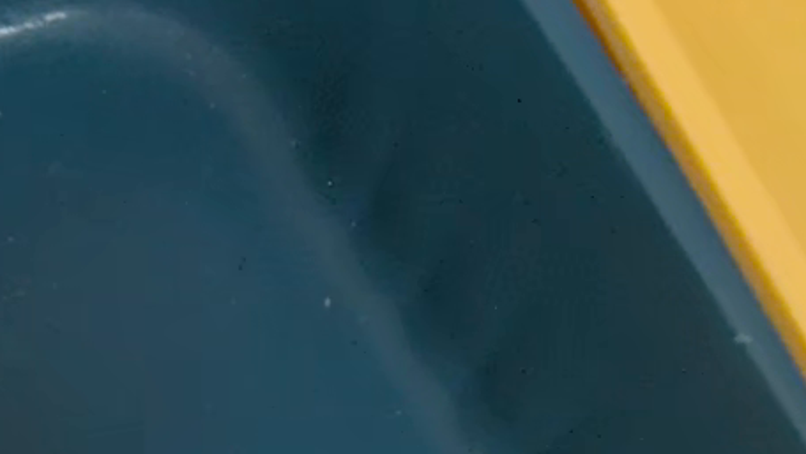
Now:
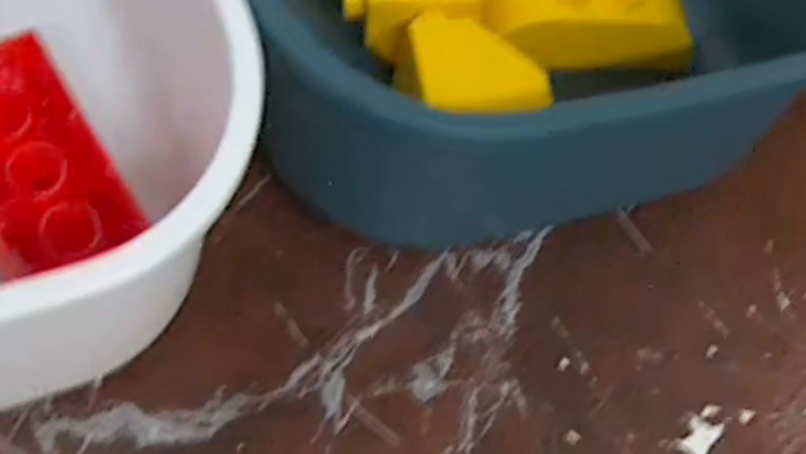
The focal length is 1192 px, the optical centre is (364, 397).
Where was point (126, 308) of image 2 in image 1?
out of view
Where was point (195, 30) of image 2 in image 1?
out of view
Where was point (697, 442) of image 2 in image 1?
out of view
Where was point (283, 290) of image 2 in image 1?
out of view
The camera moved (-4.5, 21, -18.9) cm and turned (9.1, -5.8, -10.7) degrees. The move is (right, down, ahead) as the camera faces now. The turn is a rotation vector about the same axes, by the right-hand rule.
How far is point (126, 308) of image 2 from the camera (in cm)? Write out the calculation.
Match in image 1: out of view, so can't triangulate
Depth ≈ 23.8 cm
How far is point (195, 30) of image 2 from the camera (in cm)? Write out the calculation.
Match in image 1: out of view, so can't triangulate
Depth ≈ 25.3 cm
